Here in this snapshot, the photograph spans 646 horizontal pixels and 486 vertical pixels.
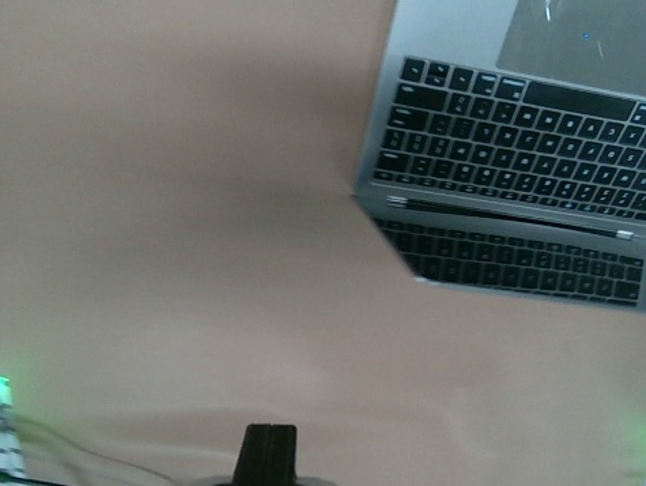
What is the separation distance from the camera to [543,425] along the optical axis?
639mm

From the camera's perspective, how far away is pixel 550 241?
0.469m

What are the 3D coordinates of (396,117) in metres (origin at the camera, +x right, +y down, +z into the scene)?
(0.057, -0.099, 0.421)

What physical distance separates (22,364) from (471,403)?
0.493 metres

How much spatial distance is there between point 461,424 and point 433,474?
0.100 m

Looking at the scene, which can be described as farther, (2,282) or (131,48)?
(2,282)

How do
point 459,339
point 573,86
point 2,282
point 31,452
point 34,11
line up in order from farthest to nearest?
point 31,452, point 459,339, point 2,282, point 573,86, point 34,11

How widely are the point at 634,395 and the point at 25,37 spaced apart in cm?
71.0

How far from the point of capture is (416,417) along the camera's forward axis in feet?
2.014

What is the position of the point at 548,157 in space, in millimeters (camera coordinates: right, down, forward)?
(188, -71, 449)

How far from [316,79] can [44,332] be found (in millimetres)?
362

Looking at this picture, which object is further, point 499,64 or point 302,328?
point 302,328

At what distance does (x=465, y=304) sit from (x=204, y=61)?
334 mm

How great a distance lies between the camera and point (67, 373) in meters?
0.540

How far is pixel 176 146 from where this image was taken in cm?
42.3

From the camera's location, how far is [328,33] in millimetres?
388

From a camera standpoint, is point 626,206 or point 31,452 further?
point 31,452

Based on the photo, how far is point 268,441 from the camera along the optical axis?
5.74 inches

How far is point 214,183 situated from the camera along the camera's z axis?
1.449 ft

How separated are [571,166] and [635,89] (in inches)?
2.88

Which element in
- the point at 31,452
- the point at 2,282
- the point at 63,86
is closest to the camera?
the point at 63,86

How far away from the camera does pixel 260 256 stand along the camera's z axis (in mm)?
483

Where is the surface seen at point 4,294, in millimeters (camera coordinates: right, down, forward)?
(-302, 49, 484)
